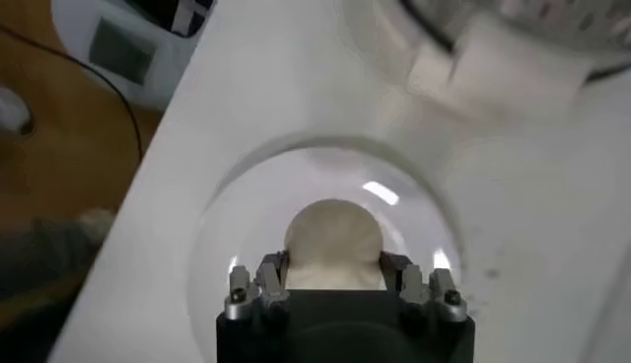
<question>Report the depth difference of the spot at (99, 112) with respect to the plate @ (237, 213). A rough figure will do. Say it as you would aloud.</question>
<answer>sixty-nine centimetres</answer>
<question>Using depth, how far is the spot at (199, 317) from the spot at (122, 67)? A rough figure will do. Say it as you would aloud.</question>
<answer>seventy-eight centimetres</answer>
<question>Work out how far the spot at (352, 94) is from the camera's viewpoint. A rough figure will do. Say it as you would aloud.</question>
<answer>thirty-eight centimetres</answer>
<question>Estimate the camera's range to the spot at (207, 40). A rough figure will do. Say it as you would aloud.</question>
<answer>thirty-eight centimetres</answer>
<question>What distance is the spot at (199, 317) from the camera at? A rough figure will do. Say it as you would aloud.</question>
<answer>thirty-eight centimetres</answer>
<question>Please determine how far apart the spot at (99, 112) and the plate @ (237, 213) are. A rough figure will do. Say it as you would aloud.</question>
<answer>ninety-eight centimetres</answer>
